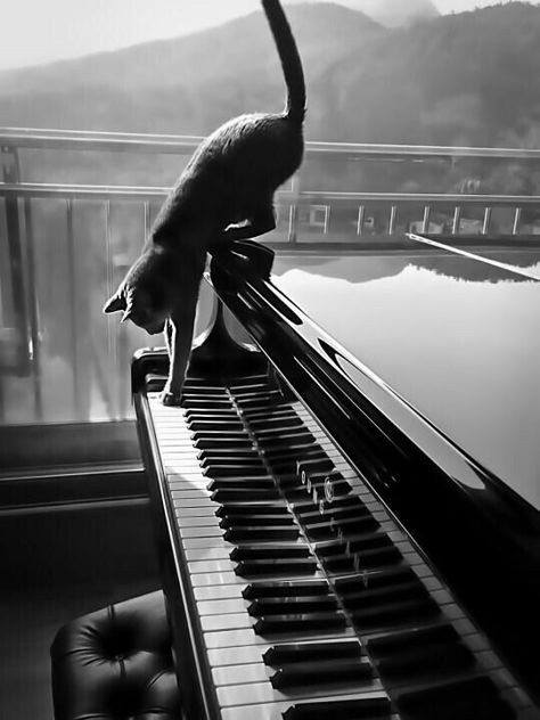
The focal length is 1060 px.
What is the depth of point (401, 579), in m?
0.92
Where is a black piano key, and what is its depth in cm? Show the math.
Position in the image: (321, 673)
Endpoints: (270, 678), (373, 669)
Apparent size = √((373 - 270)² + (678 - 669)²) = 103 px
Physical size ≈ 9.2 cm
Depth = focal length × physical size / apparent size = 1060 × 9.2 / 103 = 94.7 cm
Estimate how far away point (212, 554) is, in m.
1.09
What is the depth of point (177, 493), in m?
1.19
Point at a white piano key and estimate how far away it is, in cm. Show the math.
Position in the image: (277, 696)
Endpoints: (218, 696), (381, 687)
Apparent size = √((381 - 218)² + (696 - 687)²) = 163 px
Physical size ≈ 14.6 cm
Depth = focal length × physical size / apparent size = 1060 × 14.6 / 163 = 94.9 cm
